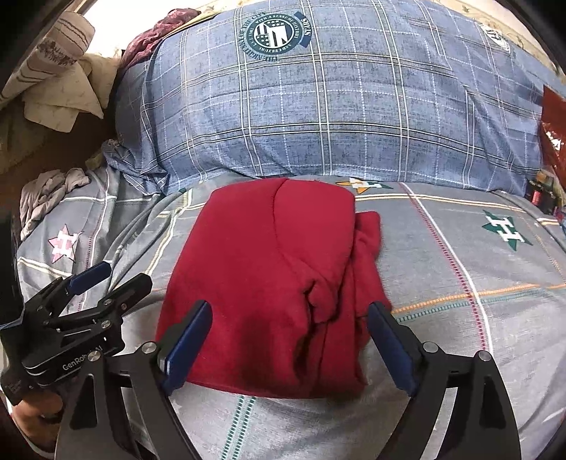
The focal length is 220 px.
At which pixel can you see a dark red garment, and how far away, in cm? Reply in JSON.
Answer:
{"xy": [268, 276], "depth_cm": 17.5}

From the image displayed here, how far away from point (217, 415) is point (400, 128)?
49.0cm

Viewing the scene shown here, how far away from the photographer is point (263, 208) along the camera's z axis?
23.0cm

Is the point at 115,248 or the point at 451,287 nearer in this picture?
the point at 451,287

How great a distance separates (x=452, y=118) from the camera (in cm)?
27.7

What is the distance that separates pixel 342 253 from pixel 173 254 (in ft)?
0.819

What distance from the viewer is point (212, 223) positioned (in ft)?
0.775

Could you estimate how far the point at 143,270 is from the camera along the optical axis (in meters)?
0.287

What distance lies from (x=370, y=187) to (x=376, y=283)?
0.236 m

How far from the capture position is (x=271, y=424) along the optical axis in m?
0.122

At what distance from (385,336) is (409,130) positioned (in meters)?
0.391

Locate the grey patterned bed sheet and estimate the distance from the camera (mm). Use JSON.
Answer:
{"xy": [460, 283], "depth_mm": 173}

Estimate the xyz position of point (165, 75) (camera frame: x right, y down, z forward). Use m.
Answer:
(-0.302, -0.413, 0.366)

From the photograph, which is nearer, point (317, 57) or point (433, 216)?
point (433, 216)

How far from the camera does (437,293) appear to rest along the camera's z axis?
0.574 ft

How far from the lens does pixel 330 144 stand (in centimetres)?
37.8

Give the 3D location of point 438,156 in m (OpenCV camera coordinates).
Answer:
(0.300, -0.161, 0.325)

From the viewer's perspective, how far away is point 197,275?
19.2 centimetres
